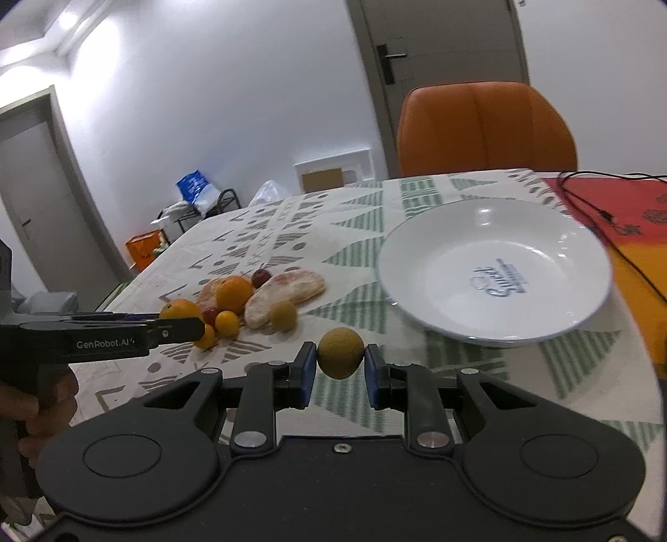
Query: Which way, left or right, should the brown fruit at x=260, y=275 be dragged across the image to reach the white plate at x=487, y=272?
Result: Right.
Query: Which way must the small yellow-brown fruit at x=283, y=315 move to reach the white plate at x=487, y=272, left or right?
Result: Right.
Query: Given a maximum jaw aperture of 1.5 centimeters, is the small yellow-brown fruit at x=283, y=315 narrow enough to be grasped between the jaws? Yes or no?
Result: No.
